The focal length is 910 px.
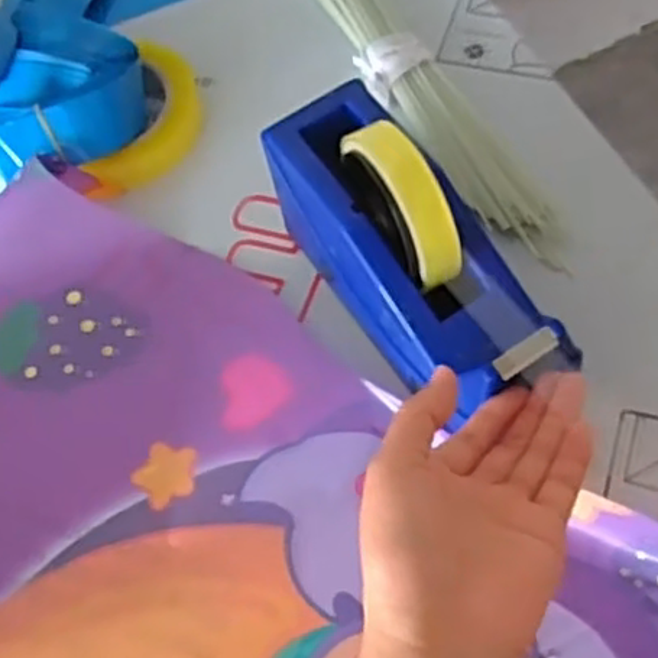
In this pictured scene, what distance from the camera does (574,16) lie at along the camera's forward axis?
1.231 meters

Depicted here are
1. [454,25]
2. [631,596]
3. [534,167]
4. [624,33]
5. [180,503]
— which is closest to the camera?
[631,596]

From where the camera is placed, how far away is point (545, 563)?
340mm

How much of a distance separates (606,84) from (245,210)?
834mm

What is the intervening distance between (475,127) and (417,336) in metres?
0.191

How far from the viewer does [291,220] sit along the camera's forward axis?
1.787 ft

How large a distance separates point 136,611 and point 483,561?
0.744 feet

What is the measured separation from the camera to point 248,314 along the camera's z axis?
547mm

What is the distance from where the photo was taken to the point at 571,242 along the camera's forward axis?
534mm

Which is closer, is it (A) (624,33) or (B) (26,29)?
(B) (26,29)

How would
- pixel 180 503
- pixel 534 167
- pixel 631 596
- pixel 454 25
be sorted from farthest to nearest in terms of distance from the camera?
pixel 454 25 > pixel 534 167 > pixel 180 503 > pixel 631 596

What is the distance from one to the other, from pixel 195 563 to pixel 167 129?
0.295 metres

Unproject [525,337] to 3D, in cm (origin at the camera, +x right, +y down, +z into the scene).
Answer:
(8.9, 0.4, 40.5)

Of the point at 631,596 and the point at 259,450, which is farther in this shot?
the point at 259,450

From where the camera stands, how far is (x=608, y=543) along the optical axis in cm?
45.4

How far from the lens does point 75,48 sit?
2.062 feet

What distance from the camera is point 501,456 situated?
393mm

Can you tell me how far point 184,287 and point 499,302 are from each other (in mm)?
225

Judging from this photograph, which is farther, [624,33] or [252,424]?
[624,33]

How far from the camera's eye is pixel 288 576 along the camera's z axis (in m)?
0.471

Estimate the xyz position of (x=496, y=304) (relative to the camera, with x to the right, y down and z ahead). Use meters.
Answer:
(0.078, -0.011, 0.418)

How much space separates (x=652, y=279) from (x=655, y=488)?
0.124 metres

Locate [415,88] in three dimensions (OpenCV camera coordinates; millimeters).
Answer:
(58, -159, 604)
